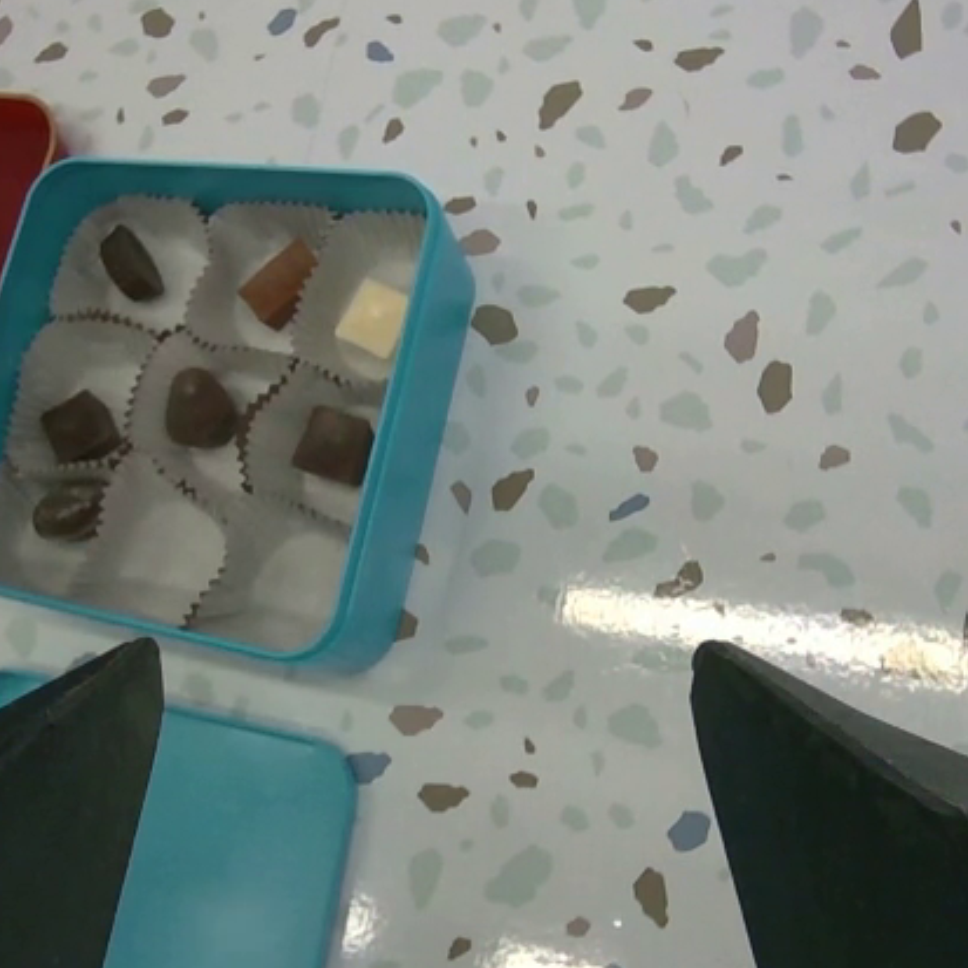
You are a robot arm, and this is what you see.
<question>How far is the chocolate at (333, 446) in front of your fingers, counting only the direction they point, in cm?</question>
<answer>About 18.5 cm, forward only.</answer>
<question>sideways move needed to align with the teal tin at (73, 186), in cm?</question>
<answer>Just about 15.4 cm left.</answer>
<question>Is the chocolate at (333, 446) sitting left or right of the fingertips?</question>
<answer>The chocolate at (333, 446)? left.</answer>
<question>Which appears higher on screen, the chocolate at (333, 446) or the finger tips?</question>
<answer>The chocolate at (333, 446) is higher in the picture.</answer>
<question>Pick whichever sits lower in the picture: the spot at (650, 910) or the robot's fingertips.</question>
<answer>The spot at (650, 910) is lower in the picture.</answer>
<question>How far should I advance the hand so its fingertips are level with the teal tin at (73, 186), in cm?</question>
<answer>Estimated 29.2 cm.</answer>
